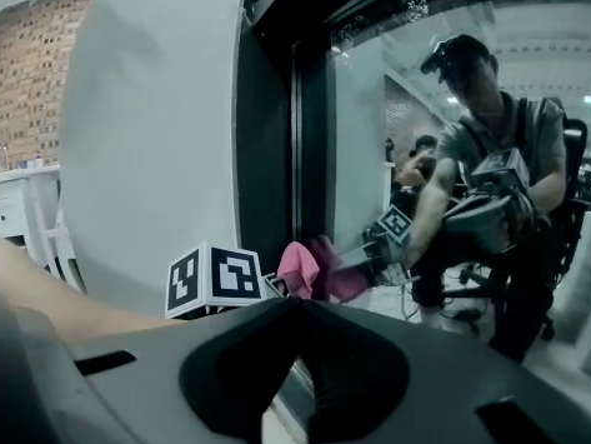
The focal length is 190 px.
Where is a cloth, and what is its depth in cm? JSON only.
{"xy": [297, 268], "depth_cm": 29.9}
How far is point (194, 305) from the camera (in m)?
0.142
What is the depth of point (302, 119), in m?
0.311
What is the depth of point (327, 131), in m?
0.360
